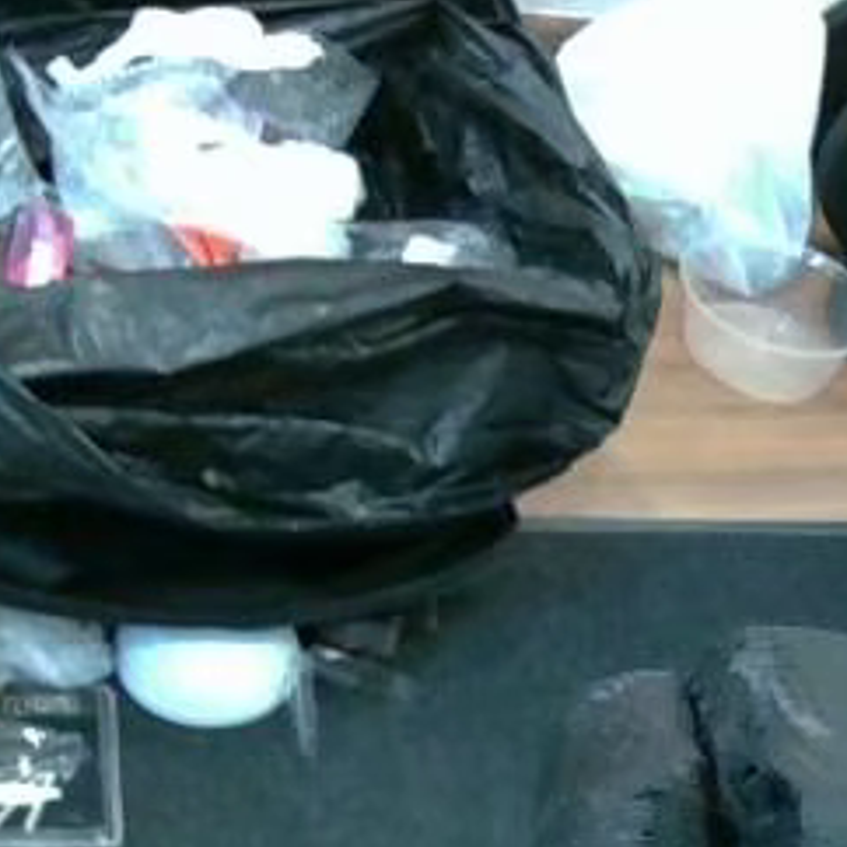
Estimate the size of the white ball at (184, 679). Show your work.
Physical span ≈ 8.8 cm
Edge pixels: (120, 679), (299, 679)
Apparent span = 299 - 120 = 179 px
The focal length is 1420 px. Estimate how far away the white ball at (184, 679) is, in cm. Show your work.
Depth = focal length × physical span / apparent span = 1420 × 8.8 / 179 = 69.8 cm
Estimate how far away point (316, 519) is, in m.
0.69
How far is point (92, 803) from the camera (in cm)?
66.5
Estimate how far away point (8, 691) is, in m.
0.69
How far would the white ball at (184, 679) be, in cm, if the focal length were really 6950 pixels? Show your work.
Depth = focal length × physical span / apparent span = 6950 × 8.8 / 179 = 341.7 cm
